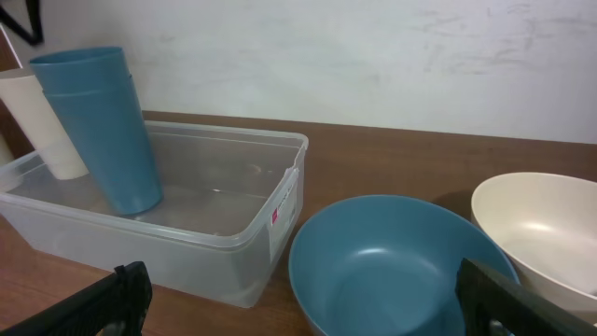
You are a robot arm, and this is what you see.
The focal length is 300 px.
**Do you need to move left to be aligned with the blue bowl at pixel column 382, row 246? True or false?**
False

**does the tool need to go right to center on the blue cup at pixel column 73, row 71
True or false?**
False

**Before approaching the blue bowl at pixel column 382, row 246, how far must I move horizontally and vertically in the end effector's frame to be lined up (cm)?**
8.9 centimeters to the right and 13.4 centimeters down

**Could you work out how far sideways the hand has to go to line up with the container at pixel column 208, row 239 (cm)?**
6.6 centimeters to the left

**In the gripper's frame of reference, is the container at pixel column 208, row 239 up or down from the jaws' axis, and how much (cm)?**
7.1 centimeters down

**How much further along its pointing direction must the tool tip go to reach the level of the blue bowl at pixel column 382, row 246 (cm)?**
17.9 centimeters

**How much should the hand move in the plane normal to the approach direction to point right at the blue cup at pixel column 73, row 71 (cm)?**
22.1 centimeters to the left and 3.4 centimeters up

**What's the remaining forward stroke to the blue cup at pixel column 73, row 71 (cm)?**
23.4 centimeters

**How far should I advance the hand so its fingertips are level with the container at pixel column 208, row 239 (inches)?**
4.3 inches

